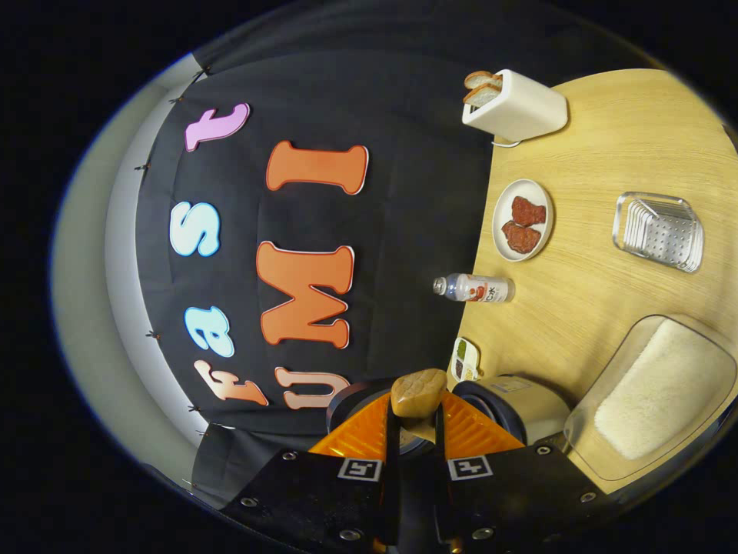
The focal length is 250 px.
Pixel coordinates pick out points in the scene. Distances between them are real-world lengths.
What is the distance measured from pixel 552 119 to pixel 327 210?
1.916 feet

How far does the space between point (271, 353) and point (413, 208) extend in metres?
0.715

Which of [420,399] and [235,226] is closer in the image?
[420,399]

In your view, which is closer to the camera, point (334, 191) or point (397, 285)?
point (334, 191)

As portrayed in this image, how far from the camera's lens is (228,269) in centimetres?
68.9

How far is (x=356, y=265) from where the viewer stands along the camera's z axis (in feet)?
2.282

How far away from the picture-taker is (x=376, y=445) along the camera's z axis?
0.261ft

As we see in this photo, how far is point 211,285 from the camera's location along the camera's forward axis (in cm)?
70.5

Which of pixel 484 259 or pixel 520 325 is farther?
pixel 484 259

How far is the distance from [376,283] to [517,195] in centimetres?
46.5

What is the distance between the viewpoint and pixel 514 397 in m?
0.252

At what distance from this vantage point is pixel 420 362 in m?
0.810

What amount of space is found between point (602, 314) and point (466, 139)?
0.631 meters

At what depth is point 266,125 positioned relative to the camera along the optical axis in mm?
568

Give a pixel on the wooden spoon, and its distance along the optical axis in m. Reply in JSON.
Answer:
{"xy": [419, 392], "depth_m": 0.107}

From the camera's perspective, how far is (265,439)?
3.286 feet

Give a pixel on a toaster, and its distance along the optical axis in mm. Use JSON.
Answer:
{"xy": [518, 108], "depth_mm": 262}

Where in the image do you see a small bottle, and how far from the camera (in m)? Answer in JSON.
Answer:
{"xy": [474, 288], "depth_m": 0.455}

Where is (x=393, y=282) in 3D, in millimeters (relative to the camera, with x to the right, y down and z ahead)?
(73, 19, 714)

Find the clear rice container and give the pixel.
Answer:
(656, 396)

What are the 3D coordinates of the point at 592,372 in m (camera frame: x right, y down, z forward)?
(0.318, 0.161, 0.220)
